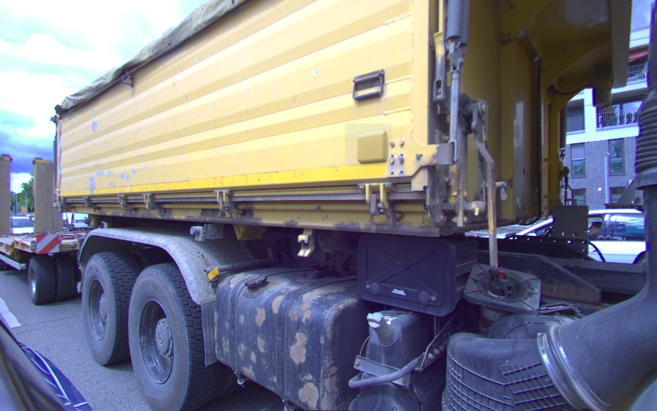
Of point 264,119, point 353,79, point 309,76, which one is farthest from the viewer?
point 264,119

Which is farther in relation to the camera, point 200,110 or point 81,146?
point 81,146

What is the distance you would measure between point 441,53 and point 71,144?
385cm

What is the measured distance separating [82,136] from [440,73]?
3.57 meters

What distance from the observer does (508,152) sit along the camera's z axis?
1.18m

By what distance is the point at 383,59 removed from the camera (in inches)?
46.0

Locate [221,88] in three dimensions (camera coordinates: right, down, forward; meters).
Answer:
(-0.46, -0.51, 1.54)

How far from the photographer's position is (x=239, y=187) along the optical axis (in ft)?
5.27

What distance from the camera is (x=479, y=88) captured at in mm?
1275

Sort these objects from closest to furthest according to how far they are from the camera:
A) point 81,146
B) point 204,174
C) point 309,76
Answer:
point 309,76
point 204,174
point 81,146

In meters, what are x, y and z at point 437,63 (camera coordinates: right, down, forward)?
(0.36, -0.43, 1.08)

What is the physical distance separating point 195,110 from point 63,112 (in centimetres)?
332

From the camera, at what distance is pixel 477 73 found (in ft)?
4.21

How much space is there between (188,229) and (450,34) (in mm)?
2398

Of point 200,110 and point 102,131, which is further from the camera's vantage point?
point 102,131

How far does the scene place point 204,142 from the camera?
163 centimetres

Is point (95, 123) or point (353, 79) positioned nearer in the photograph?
point (353, 79)

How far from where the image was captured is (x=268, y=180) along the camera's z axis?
60.8 inches

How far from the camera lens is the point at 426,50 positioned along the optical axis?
1143 millimetres

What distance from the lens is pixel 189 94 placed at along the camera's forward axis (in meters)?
1.69

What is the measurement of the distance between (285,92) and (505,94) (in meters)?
0.86

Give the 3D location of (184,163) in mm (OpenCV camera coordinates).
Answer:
(-779, -224, 1917)

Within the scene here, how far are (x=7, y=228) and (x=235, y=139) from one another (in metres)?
14.5
